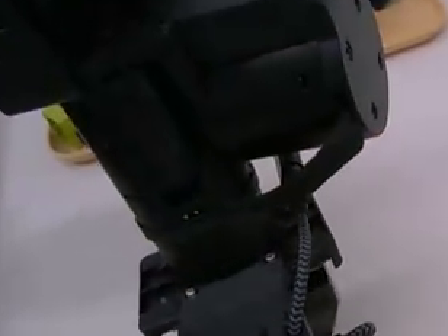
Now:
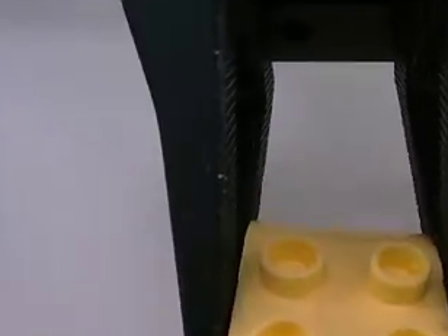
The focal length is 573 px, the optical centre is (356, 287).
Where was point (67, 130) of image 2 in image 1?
out of view
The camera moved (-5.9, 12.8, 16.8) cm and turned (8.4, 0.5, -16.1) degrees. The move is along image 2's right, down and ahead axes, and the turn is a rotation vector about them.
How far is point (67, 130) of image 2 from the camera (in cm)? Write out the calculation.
In image 1: out of view, so can't triangulate
Depth by eye ~ 20.0 cm
